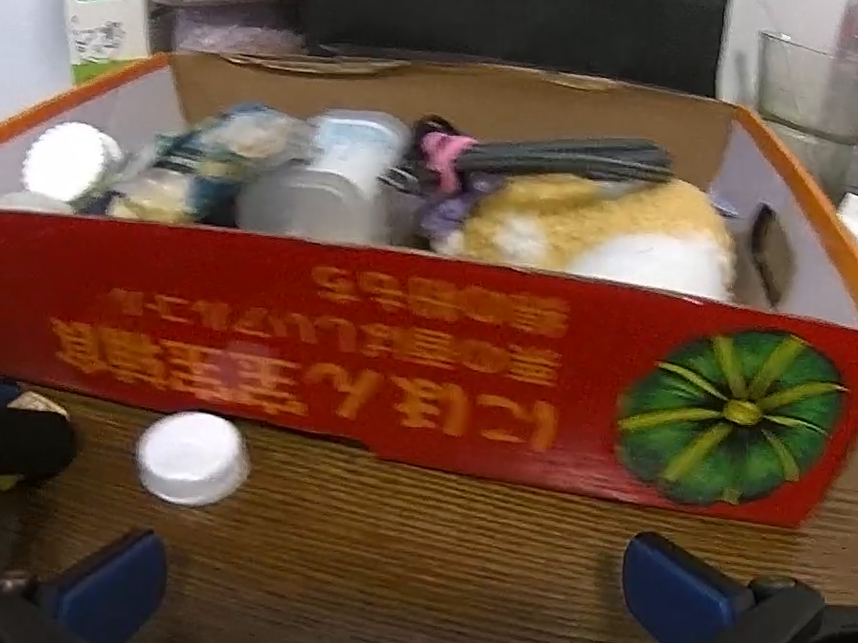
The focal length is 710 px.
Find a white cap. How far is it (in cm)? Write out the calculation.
Position in the image: (193, 457)
Edge pixels: (138, 469), (245, 449)
Size in the image = sqrt((245 - 138)^2 + (469 - 449)^2) = 109 px
Real size: about 3.1 cm
Distance from the camera = focal length * real size / size in the image = 710 * 3.1 / 109 = 20.2 cm
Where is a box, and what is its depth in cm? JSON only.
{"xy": [598, 389], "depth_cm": 16.7}
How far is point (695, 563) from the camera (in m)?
0.110
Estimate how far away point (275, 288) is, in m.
0.172
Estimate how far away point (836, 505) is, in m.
0.189
